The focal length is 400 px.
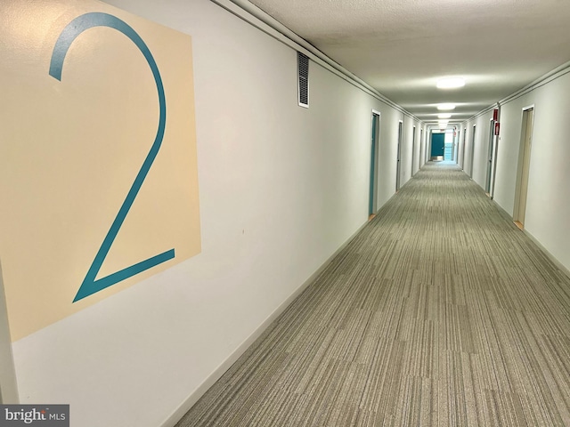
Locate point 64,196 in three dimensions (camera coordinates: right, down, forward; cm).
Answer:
(-77, -6, 139)

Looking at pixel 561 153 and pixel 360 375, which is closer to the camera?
pixel 360 375

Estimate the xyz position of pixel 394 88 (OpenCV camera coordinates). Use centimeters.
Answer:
(187, -212, 674)

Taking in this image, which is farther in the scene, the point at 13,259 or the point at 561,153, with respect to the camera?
the point at 561,153

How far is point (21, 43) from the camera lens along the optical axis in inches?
47.8

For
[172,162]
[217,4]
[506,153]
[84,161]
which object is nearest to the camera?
[84,161]

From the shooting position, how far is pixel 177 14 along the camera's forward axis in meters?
1.96

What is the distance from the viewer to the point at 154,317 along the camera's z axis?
6.28 feet

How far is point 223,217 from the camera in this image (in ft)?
8.15

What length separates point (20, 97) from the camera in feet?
4.02

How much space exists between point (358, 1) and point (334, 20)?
1.47 ft

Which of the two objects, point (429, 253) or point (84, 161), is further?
point (429, 253)

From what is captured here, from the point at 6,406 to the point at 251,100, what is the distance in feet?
7.05

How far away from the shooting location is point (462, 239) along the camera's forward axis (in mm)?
5980

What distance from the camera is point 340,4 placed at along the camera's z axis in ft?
8.39

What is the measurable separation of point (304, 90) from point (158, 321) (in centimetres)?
257

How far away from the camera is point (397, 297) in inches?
151

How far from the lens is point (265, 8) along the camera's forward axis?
8.69ft

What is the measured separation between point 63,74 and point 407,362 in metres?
2.59

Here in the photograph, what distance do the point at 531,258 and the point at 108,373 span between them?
16.8 feet

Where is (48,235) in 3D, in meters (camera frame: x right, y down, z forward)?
(-0.80, 0.07, 1.34)

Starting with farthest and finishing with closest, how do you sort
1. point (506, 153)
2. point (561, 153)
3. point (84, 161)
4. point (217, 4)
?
point (506, 153), point (561, 153), point (217, 4), point (84, 161)

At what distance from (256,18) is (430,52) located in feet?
6.80
